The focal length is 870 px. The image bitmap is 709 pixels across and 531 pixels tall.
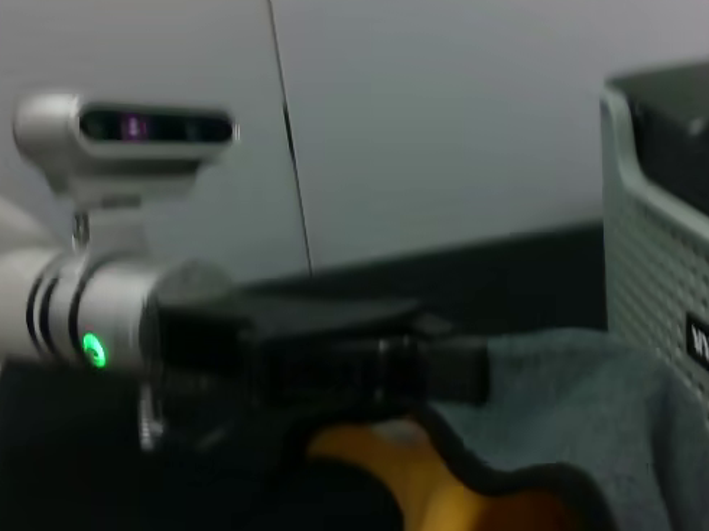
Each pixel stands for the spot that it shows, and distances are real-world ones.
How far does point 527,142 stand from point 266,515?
1.434 feet

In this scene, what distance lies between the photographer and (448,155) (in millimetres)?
762

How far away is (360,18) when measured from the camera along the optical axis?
705 millimetres

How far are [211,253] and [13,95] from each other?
0.20 meters

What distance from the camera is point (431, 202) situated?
0.78 meters

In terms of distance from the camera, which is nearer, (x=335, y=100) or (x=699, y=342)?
(x=699, y=342)

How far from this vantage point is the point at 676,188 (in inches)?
15.25

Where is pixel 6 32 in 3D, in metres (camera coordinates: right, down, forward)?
(-0.257, -0.173, 0.660)

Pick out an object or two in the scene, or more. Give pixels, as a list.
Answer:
- towel (573, 416)

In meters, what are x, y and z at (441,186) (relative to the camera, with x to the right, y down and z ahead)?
(0.077, -0.070, 0.771)

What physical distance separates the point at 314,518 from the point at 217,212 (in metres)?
0.34

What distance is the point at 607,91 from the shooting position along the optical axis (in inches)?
16.86

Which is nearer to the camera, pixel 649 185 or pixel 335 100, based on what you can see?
pixel 649 185

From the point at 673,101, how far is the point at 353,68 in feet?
0.99

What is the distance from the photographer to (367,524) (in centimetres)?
45.6

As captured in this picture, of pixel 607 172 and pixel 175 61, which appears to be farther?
pixel 175 61

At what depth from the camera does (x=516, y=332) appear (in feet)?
2.03

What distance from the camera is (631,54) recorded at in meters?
0.76
